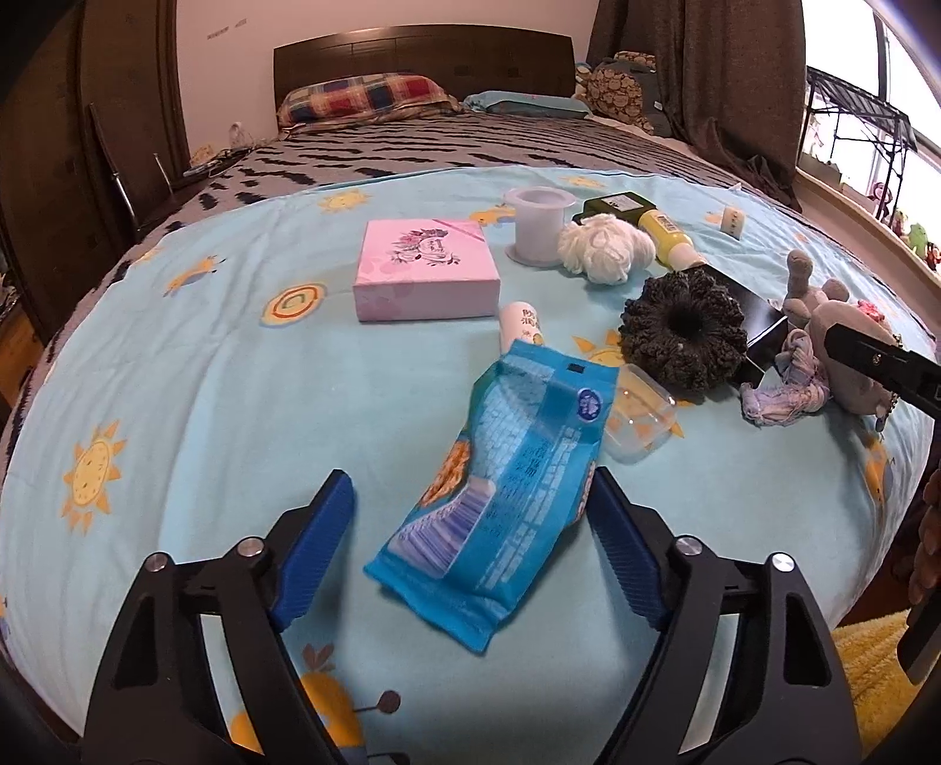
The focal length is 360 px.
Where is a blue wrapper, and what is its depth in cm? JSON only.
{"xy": [512, 489], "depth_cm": 9.4}
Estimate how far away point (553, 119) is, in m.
1.159
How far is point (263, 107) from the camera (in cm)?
112.5
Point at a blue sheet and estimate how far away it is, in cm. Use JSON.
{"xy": [206, 412], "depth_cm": 13.9}
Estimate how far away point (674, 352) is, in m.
0.145
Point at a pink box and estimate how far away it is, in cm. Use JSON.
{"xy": [427, 271], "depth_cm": 17.8}
